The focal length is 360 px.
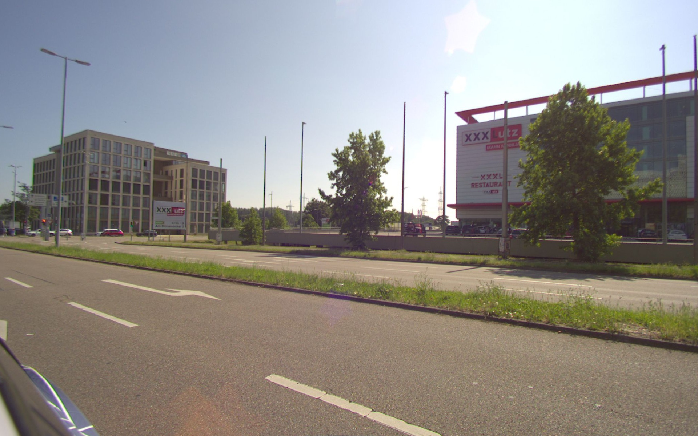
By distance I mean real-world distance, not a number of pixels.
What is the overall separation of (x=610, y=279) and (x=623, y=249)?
1396 cm

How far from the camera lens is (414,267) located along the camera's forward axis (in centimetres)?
1787

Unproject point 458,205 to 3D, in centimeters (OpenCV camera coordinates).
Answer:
(2502, -247, 7868)

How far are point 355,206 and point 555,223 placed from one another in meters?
14.7

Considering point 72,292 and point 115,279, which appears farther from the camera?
point 115,279

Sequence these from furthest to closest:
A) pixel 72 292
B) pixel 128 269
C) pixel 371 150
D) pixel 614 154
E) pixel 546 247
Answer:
pixel 371 150 → pixel 546 247 → pixel 614 154 → pixel 128 269 → pixel 72 292

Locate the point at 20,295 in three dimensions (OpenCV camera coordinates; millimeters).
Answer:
(-7303, 1721, 8199)

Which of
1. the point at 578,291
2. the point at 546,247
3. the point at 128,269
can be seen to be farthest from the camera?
the point at 546,247

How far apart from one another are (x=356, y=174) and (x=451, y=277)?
1733 cm

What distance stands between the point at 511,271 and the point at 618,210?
9985 mm

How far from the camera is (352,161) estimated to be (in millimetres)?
28844

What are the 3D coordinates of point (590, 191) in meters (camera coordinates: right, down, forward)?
(13.61, -1.35, 19.97)

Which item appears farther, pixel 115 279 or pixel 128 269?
pixel 128 269

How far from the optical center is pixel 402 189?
27.8 meters

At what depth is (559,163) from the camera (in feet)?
69.3

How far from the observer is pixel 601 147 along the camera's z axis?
1865 cm

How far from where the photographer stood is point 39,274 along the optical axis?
12.0 metres

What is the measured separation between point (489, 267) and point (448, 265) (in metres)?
2.08

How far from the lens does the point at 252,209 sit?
40874mm

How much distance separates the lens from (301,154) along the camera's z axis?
4297 centimetres

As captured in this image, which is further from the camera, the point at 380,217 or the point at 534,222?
the point at 380,217

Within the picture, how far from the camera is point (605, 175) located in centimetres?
2021

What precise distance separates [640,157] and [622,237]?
17.3 feet
